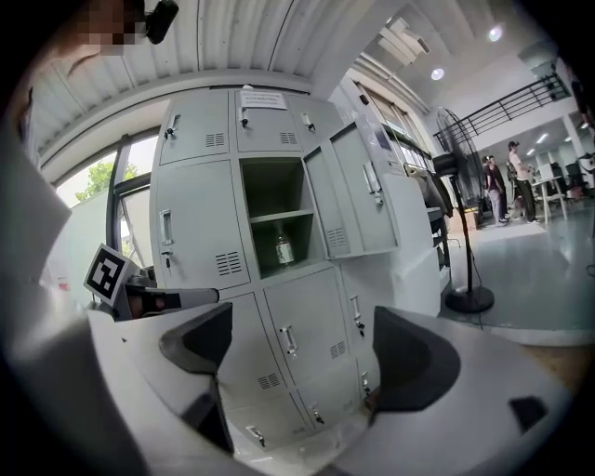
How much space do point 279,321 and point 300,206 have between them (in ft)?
1.65

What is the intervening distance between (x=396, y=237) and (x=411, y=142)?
4269 millimetres

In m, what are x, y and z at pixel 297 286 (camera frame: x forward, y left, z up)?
(0.452, 0.009, -0.162)

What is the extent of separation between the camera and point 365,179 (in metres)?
0.38

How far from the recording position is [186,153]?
0.37m

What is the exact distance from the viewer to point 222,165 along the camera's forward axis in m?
0.41

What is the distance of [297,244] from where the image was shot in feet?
2.65

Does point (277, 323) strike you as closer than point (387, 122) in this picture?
Yes

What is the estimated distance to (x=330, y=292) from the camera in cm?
49.0

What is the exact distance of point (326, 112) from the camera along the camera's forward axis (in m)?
0.63

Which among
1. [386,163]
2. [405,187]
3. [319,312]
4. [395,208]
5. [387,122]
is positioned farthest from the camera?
[387,122]

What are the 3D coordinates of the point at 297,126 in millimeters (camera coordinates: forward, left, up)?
(543, 17, 508)

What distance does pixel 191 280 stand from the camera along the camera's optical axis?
341 mm

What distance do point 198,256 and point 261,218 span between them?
0.802 feet

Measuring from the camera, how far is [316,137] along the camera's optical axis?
571 millimetres

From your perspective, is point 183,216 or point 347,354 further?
point 347,354

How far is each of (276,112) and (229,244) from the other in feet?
2.06
